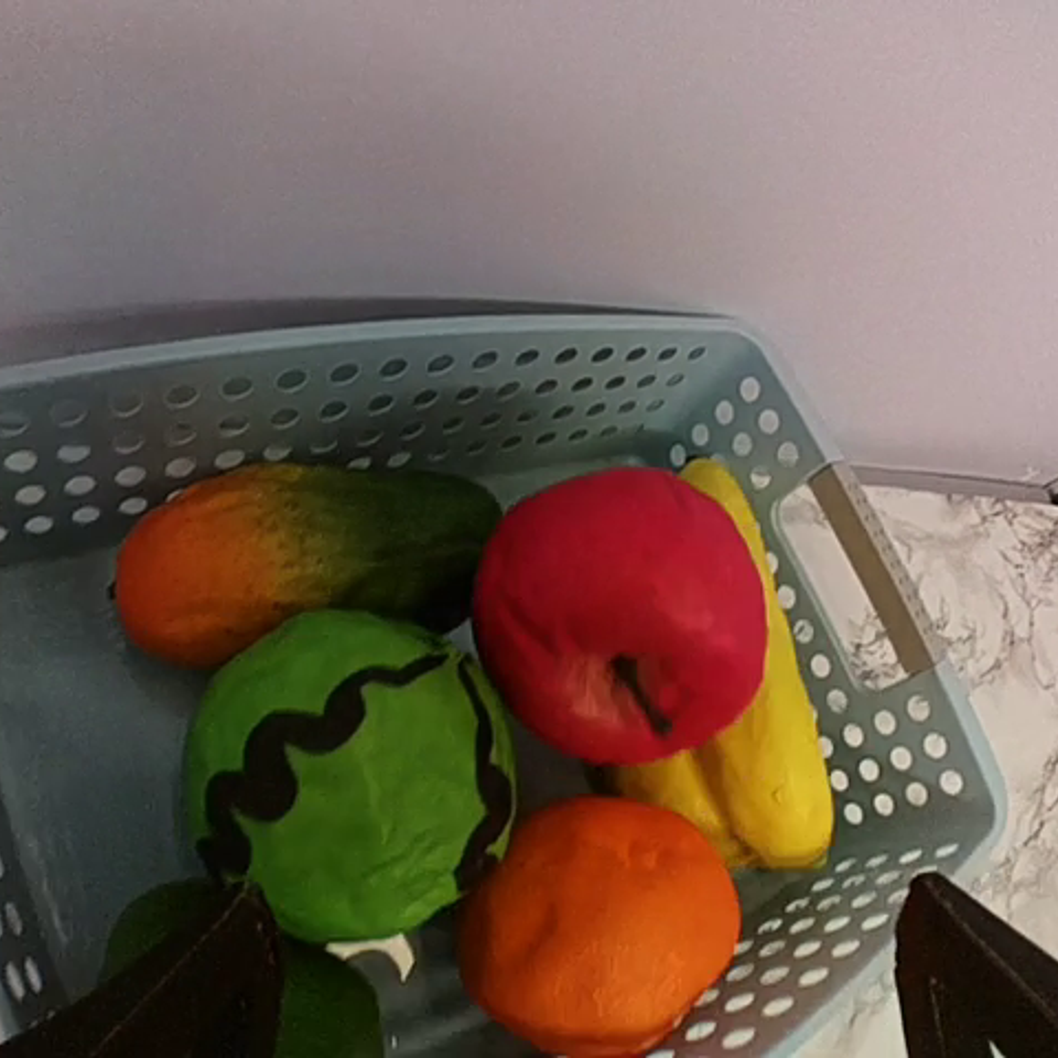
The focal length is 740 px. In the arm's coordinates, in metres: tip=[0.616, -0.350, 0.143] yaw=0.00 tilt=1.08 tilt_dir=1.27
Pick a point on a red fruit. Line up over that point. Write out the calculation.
Red fruit: pixel (618, 594)
Spot straight below the gripper: (372, 942)
Gap right in the picture ~ 0.029 m
Gap up in the picture ~ 0.078 m
Picture right, in the arm's axes = (cos(yaw), sin(yaw)) = (cos(0.00), sin(0.00)) = (1.000, 0.000)
Picture up, in the arm's axes = (-sin(yaw), cos(yaw)) = (0.000, 1.000)
Move = gap right * picture right + gap up * picture up = 0.029 * (1.000, 0.000) + 0.078 * (0.000, 1.000) = (0.029, 0.078) m
New position = tip + move = (0.616, -0.350) + (0.029, 0.078) = (0.645, -0.272) m
Distance to move = sqrt(0.029**2 + 0.078**2) = 0.083 m
Lined up before moving (within 0.02 m)? 0.083 >= 0.02, so no
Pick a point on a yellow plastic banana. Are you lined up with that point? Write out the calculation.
Yellow plastic banana: pixel (754, 787)
Spot straight below the gripper: (372, 942)
Gap right in the picture ~ 0.087 m
Gap up in the picture ~ 0.043 m
Picture right, in the arm's axes = (cos(yaw), sin(yaw)) = (cos(0.00), sin(0.00)) = (1.000, 0.000)
Picture up, in the arm's axes = (-sin(yaw), cos(yaw)) = (0.000, 1.000)
Move = gap right * picture right + gap up * picture up = 0.087 * (1.000, 0.000) + 0.043 * (0.000, 1.000) = (0.087, 0.043) m
New position = tip + move = (0.616, -0.350) + (0.087, 0.043) = (0.703, -0.307) m
Distance to move = sqrt(0.087**2 + 0.043**2) = 0.097 m
Lined up (within 0.02 m)? 0.097 >= 0.02, so no
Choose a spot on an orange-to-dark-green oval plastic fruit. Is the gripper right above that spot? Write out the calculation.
Orange-to-dark-green oval plastic fruit: pixel (261, 545)
Spot straight below the gripper: (372, 942)
Gap right in the picture ~ -0.052 m
Gap up in the picture ~ 0.091 m
Picture right, in the arm's axes = (cos(yaw), sin(yaw)) = (cos(0.00), sin(0.00)) = (1.000, 0.000)
Picture up, in the arm's axes = (-sin(yaw), cos(yaw)) = (0.000, 1.000)
Move = gap right * picture right + gap up * picture up = -0.052 * (1.000, 0.000) + 0.091 * (0.000, 1.000) = (-0.052, 0.091) m
New position = tip + move = (0.616, -0.350) + (-0.052, 0.091) = (0.564, -0.259) m
Distance to move = sqrt((-0.052)**2 + 0.091**2) = 0.105 m
Lined up (within 0.02 m)? 0.105 >= 0.02, so no
